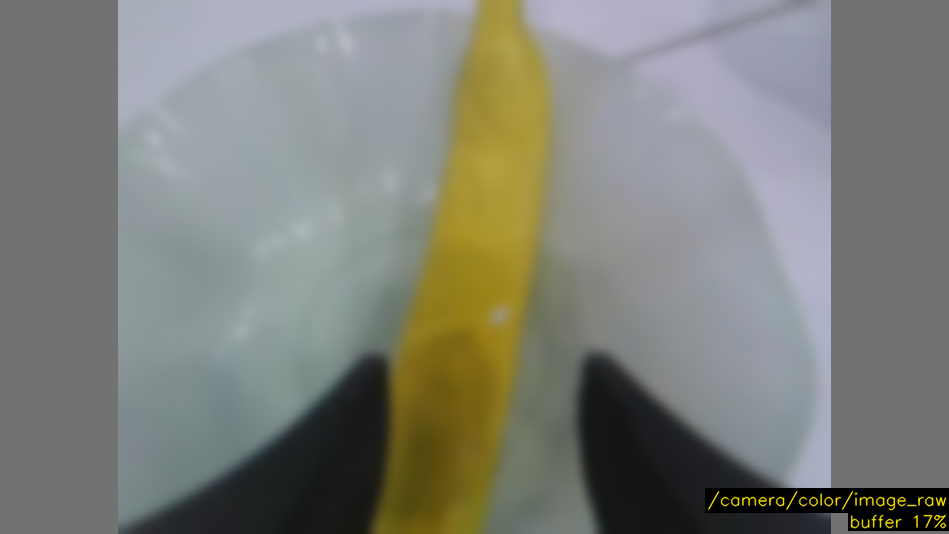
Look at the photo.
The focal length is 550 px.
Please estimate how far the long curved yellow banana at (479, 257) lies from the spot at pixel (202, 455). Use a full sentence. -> Measured point to point, the long curved yellow banana at (479, 257) and the spot at pixel (202, 455) are 10.8 cm apart.
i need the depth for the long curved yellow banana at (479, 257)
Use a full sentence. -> Measured from the camera, the long curved yellow banana at (479, 257) is 17.1 cm away.
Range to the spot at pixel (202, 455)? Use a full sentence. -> The range from the camera to the spot at pixel (202, 455) is 17.4 cm.
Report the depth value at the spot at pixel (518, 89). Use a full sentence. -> The range from the camera to the spot at pixel (518, 89) is 17.1 cm.
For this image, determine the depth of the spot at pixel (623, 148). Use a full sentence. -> From the viewpoint of this photo, the spot at pixel (623, 148) is 19.0 cm away.
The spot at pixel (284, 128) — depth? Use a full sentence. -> From the look of it, the spot at pixel (284, 128) is 19.6 cm from the camera.
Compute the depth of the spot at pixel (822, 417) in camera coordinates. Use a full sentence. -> The depth of the spot at pixel (822, 417) is 19.4 cm.
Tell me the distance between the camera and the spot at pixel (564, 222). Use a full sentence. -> The camera sees the spot at pixel (564, 222) at a depth of 20.5 cm.
